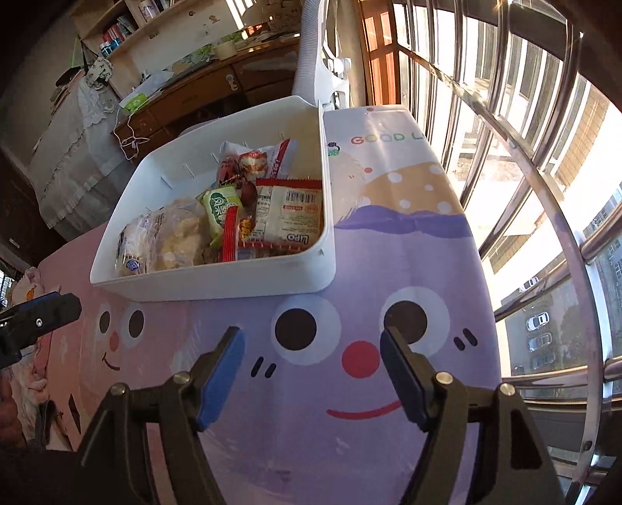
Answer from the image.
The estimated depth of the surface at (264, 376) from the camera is 20 cm.
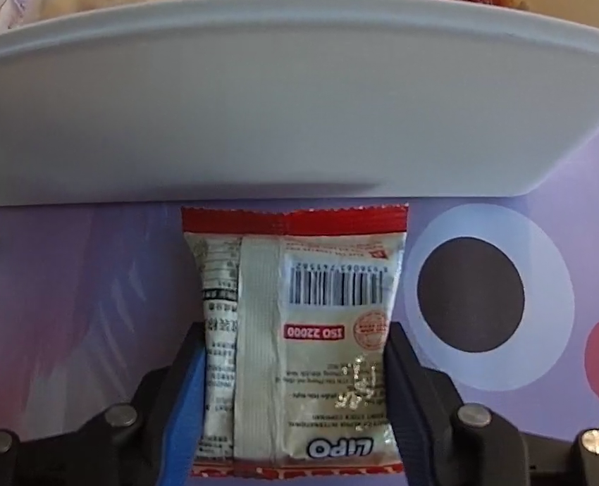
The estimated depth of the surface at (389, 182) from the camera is 14 cm.
